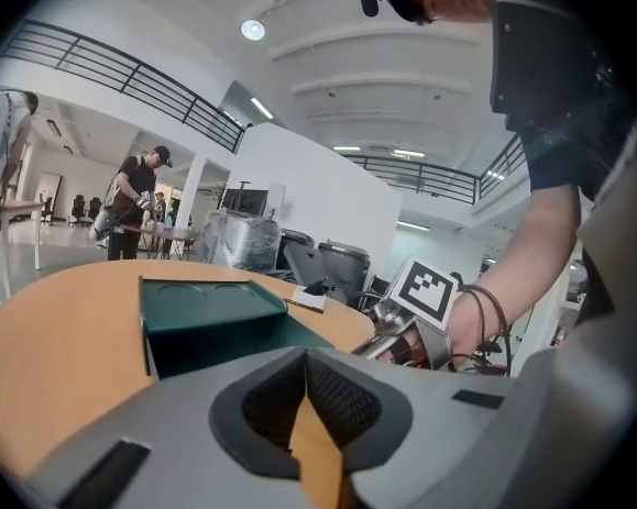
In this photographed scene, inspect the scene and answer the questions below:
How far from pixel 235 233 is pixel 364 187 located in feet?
7.48

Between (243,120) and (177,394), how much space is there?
21.586 ft

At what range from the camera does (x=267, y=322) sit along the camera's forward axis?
0.34 metres

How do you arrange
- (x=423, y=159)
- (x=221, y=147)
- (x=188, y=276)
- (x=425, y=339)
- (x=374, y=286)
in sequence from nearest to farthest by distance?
(x=425, y=339) → (x=188, y=276) → (x=374, y=286) → (x=221, y=147) → (x=423, y=159)

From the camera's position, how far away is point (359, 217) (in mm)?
2730

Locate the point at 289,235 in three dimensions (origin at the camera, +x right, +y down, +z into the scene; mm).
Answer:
(-366, -244, 2111)

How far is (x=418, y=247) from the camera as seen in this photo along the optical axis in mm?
4327

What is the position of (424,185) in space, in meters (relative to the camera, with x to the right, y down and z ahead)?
(2.722, -1.806, 3.775)

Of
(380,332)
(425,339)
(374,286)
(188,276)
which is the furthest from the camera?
(374,286)

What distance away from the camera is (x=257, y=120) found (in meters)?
4.68

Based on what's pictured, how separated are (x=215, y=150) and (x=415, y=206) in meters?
5.19

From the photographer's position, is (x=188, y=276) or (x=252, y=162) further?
(x=252, y=162)

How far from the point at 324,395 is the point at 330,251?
1.81 meters

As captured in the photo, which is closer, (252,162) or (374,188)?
(374,188)

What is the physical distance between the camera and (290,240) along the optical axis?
2.13 meters

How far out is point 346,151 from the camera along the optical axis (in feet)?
20.19

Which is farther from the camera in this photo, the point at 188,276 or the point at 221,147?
the point at 221,147

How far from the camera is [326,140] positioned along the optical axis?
619.7cm

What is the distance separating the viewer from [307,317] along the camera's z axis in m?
0.53

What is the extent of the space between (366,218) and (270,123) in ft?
11.71

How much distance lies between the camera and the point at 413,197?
3823 mm

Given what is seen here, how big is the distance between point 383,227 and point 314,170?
1678 mm

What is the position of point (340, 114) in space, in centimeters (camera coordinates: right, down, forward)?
(81.2, -486.6, 485.7)
